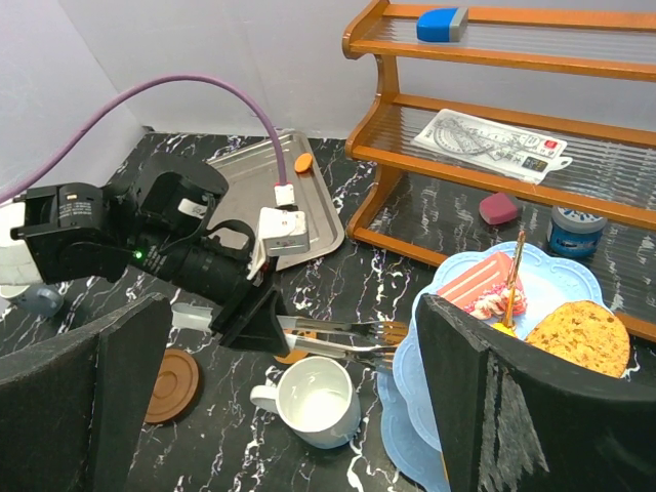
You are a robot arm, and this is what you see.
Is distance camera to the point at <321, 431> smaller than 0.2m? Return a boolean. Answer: false
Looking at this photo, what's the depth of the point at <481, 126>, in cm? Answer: 60.4
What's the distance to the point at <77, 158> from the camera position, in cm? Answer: 96.9
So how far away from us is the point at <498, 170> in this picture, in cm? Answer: 55.3
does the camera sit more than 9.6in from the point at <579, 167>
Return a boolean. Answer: true
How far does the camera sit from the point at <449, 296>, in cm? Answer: 39.5
